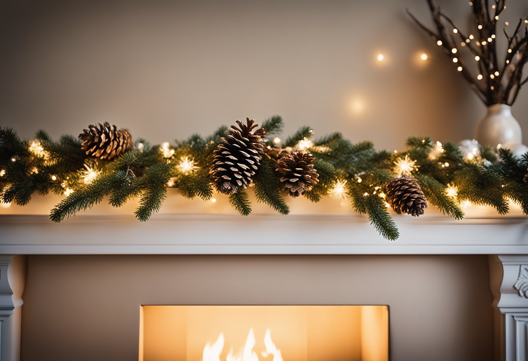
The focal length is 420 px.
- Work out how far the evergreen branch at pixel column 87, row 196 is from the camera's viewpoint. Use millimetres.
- 659 mm
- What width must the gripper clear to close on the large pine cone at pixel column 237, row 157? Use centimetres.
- 7.0 cm
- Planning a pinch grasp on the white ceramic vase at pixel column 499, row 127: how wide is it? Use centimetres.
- 9.6 cm
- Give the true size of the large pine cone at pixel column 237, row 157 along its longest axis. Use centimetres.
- 12.4 cm
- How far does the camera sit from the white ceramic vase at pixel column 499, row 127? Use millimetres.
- 878 mm
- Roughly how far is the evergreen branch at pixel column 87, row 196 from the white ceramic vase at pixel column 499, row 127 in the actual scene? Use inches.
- 31.8 in
